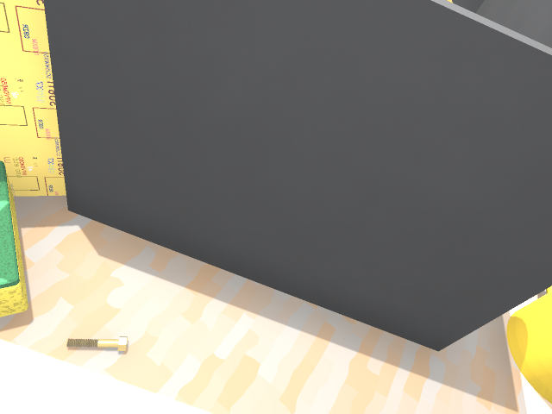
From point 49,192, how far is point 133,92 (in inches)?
5.37

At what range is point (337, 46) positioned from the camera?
0.168 metres

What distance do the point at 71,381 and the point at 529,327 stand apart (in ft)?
1.103

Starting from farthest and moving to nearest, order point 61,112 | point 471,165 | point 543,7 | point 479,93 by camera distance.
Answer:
point 543,7
point 61,112
point 471,165
point 479,93

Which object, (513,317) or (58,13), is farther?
(513,317)

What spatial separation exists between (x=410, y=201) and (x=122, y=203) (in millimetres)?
184

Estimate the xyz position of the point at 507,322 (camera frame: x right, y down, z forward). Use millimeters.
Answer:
(204, 102, 364)

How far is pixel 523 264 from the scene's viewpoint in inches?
9.17

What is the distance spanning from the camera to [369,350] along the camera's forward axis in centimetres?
30.4

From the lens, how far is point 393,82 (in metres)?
0.174

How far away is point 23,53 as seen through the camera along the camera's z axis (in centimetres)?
21.3

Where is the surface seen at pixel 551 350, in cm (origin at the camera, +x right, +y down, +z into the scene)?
(20.8, 10.8, 31.1)

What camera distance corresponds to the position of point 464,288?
26.0 cm

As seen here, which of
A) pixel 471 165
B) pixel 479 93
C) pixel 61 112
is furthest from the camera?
pixel 61 112

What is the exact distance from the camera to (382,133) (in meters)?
0.192

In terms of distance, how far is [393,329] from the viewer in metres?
0.315

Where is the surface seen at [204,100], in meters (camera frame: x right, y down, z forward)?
(-0.035, -0.052, 0.202)

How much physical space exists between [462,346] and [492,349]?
0.097 ft

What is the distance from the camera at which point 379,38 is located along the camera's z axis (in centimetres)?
16.2

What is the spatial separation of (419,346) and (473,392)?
0.049 m

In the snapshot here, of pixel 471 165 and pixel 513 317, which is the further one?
pixel 513 317

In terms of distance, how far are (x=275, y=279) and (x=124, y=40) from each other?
0.186 metres

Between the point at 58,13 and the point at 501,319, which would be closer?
the point at 58,13
